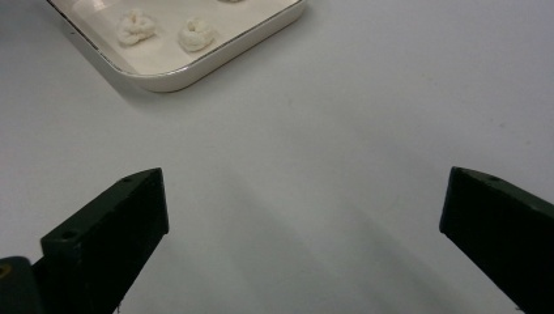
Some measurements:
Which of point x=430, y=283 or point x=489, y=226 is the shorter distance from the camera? Pretty sure it's point x=489, y=226.
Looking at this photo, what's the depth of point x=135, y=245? Close to 72 mm.
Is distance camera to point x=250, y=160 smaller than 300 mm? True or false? True.
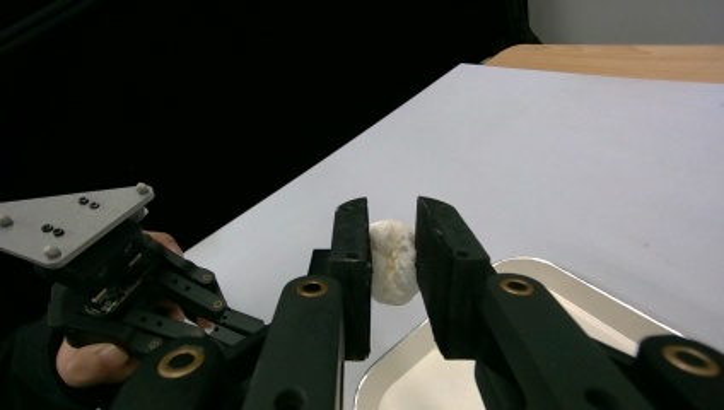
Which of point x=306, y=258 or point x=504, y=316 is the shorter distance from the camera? Pretty sure it's point x=504, y=316.
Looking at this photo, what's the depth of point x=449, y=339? Close to 79 mm.
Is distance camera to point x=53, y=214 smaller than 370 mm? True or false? True.
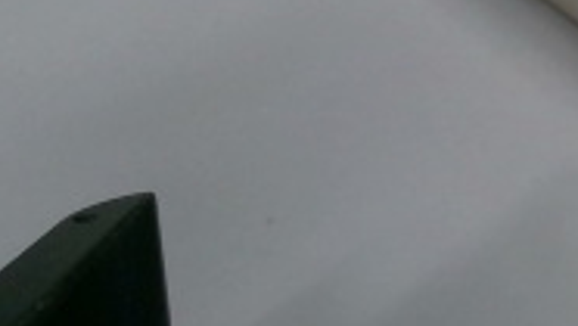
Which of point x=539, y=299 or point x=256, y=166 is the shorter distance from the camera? Pretty sure it's point x=539, y=299.
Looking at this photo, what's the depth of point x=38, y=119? Close to 163 mm.
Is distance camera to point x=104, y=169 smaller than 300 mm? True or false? True.
